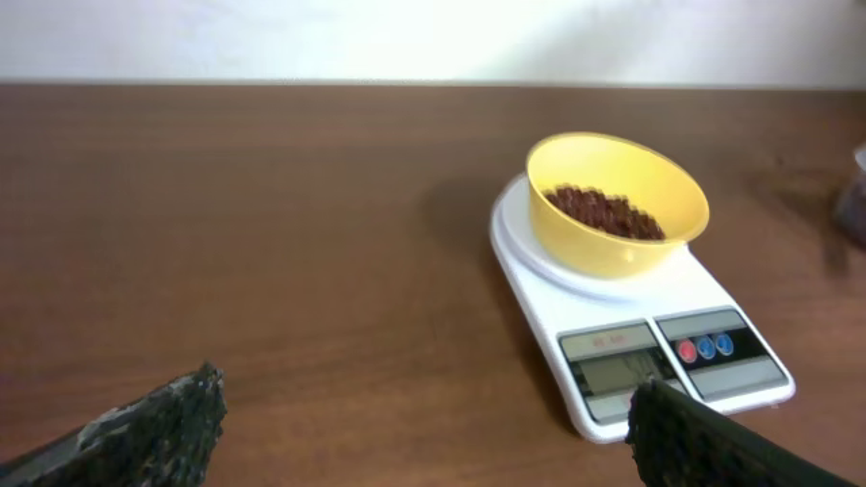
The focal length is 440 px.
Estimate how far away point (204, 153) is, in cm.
41.9
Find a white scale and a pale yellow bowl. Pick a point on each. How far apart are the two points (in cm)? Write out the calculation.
White scale: at (656, 325), depth ≈ 29.2 cm
Pale yellow bowl: at (585, 160), depth ≈ 35.8 cm
Gap in the image plane ≈ 12.5 cm
Depth gap = 35.8 - 29.2 = 6.6 cm
Distance = √(gap in the image plane² + depth gap²) = √(12.5² + 6.6²) = 14.1 cm
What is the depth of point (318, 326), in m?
0.29
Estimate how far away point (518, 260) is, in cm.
32.2
